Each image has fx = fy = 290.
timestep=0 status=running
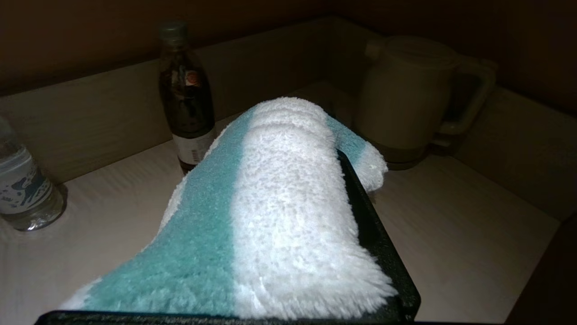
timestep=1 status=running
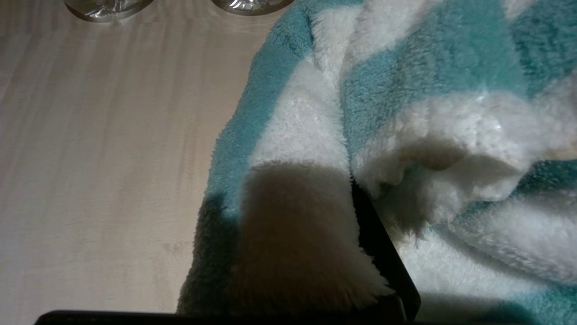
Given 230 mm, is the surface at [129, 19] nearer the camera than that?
yes

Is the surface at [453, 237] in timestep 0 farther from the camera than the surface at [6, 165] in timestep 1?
yes

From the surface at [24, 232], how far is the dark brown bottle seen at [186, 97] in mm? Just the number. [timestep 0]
285

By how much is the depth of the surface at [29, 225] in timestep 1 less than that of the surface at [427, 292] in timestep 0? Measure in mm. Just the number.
226

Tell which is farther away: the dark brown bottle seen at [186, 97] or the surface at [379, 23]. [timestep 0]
surface at [379, 23]

